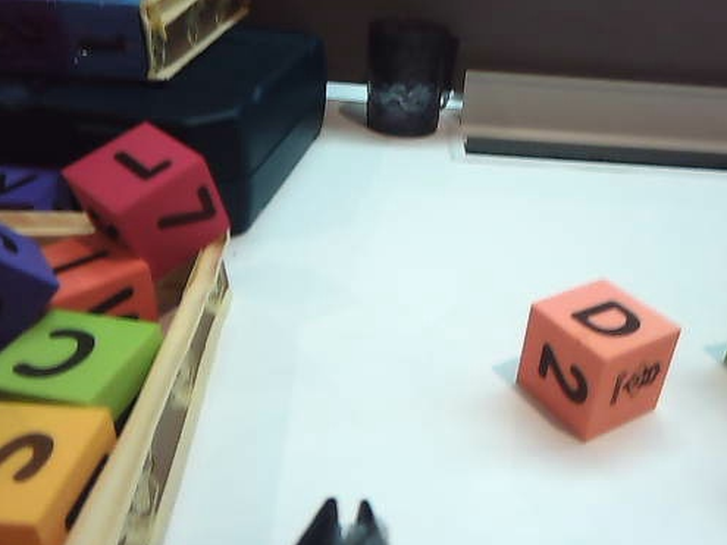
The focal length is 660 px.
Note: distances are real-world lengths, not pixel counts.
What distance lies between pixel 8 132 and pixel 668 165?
1.792 feet

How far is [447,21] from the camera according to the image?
0.676 meters

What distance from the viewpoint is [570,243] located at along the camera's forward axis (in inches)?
18.96

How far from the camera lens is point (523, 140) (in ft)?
2.183

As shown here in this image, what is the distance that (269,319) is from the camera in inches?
15.34

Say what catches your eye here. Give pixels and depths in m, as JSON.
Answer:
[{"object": "wooden tray", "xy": [150, 450], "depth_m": 0.256}, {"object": "dark case", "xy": [209, 97], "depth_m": 0.449}]

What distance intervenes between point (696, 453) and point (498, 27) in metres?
0.500

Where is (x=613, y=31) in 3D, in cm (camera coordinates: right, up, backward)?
(25.7, 24.8, -66.8)

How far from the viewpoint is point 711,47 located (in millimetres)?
669

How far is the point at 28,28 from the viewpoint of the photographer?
45.0 centimetres

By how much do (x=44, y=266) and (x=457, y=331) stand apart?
8.36 inches

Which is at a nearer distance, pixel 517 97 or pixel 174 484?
pixel 174 484

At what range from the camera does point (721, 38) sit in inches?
26.14

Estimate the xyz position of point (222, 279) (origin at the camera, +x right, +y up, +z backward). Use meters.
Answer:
(-0.081, -0.004, -0.390)

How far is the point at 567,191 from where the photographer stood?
561mm

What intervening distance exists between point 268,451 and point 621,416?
16.8cm

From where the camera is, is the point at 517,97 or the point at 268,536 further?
the point at 517,97
